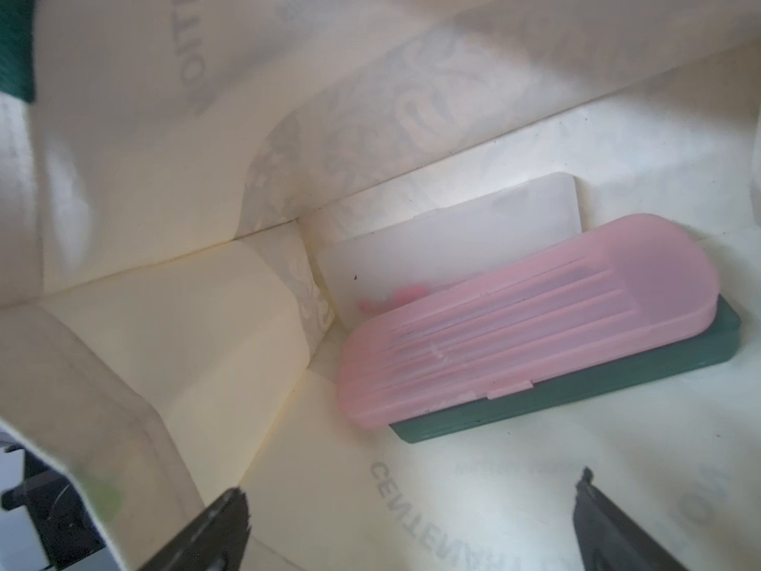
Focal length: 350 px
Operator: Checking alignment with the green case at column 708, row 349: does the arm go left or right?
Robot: right
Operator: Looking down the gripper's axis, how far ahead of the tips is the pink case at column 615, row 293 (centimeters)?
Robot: 11.6
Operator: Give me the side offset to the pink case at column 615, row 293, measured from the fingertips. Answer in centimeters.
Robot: 11.4 to the right
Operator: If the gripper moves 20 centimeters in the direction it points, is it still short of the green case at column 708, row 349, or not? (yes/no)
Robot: no
